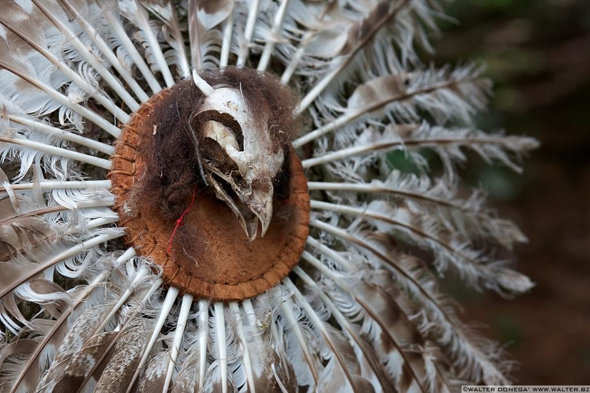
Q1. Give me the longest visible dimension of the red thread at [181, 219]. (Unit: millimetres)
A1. about 32 mm

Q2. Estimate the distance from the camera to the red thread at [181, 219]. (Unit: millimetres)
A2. about 369 mm

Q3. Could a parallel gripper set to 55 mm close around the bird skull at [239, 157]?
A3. yes

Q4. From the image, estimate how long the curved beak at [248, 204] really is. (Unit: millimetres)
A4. about 33 mm

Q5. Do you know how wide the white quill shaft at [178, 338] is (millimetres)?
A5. about 3 mm

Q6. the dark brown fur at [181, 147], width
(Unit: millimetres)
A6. about 66 mm

